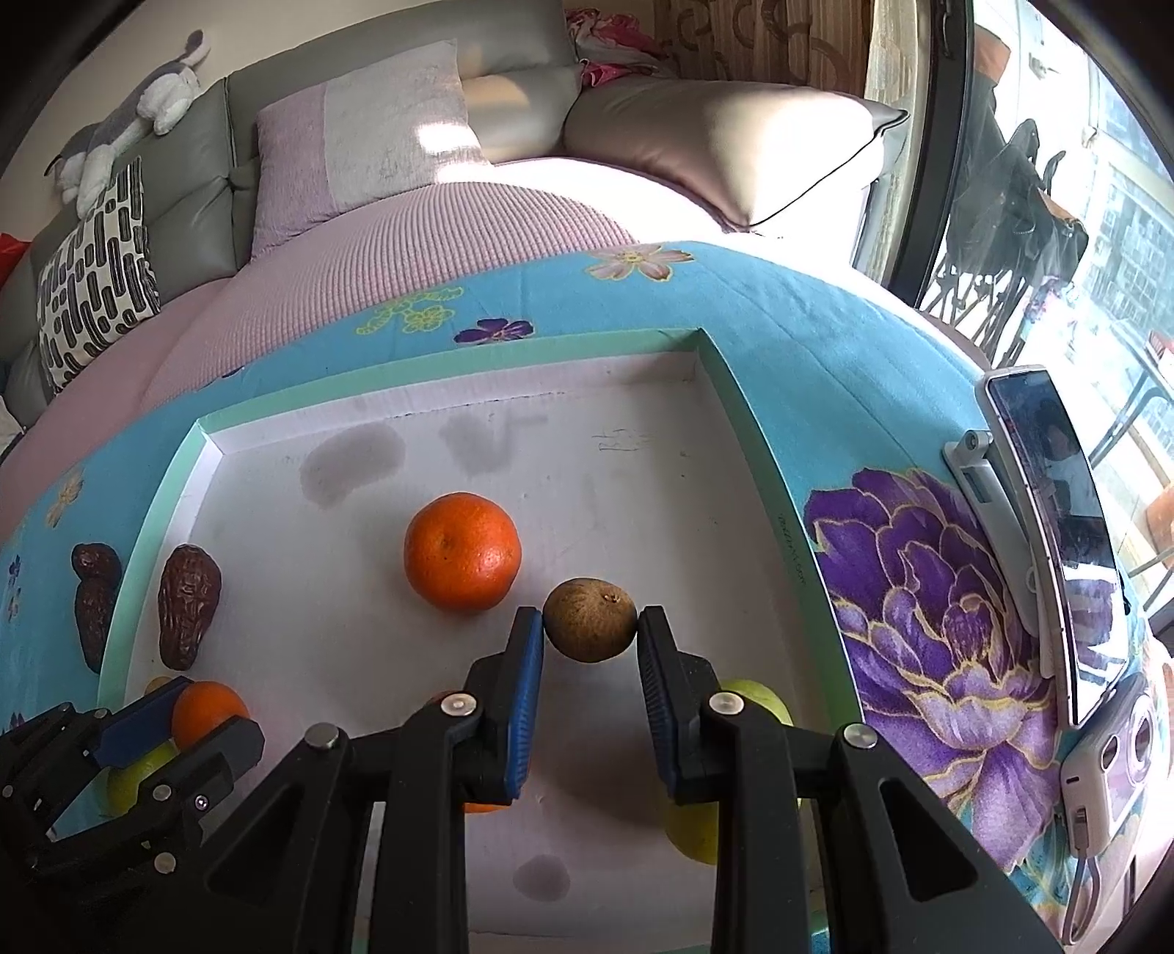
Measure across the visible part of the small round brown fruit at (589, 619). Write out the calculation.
True size ≈ 2.3 cm
Endpoints: (589, 578), (589, 663)
Size in the image = 663 - 578 = 85 px
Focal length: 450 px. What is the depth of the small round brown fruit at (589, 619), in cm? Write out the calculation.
Distance = focal length * true size / size in the image = 450 * 2.3 / 85 = 12.2 cm
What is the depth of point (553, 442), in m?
0.194
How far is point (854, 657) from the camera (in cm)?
12.8
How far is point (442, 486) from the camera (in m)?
0.185
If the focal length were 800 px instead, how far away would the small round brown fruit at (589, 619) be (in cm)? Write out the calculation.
Distance = focal length * true size / size in the image = 800 * 2.3 / 85 = 21.6 cm
